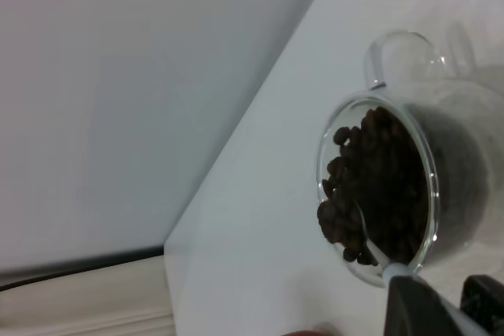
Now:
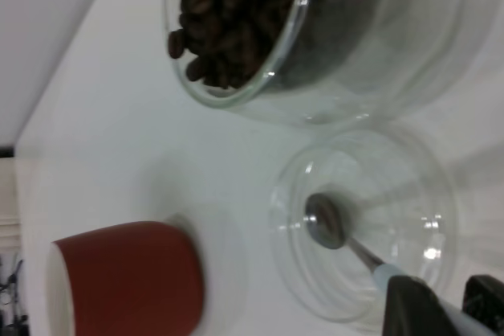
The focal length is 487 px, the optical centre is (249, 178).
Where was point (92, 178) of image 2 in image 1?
[240, 280]
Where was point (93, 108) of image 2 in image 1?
[236, 222]
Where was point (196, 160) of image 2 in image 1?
[337, 277]
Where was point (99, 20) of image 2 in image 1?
[236, 152]
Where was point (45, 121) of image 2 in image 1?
[191, 227]
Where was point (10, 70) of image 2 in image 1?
[163, 191]
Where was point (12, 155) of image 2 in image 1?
[162, 253]
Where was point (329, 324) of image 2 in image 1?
out of view
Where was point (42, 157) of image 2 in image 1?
[190, 258]
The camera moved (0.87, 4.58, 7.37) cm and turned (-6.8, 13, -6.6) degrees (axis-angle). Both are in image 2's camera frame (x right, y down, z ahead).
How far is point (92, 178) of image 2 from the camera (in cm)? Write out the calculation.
Match in image 1: (240, 280)
Lens distortion: small
With the camera's turn undone = (240, 280) rotated by (6.8, -13, 6.6) degrees = (120, 215)
Shift in y = 215 - 178 = 37 px
Pixels from centre = 215 - 178 = 37 px
Depth = (focal length * move down - pixels from centre * move ahead) / shift = (487 * 4.58 - 37 * 7.37) / 37 = (2230.46 - 272.69) / 37 = 1957.77 / 37 = 52.9 cm
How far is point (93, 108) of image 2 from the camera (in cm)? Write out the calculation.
Match in image 1: (236, 222)
Lens distortion: small
With the camera's turn undone = (236, 222) rotated by (6.8, -13, 6.6) degrees = (121, 156)
Shift in y = 156 - 108 = 48 px
Pixels from centre = 156 - 178 = -22 px
Depth = (focal length * move down - pixels from centre * move ahead) / shift = (487 * 4.58 - (-22) * 7.37) / 48 = (2230.46 - (-162.14)) / 48 = 2392.6 / 48 = 49.8 cm
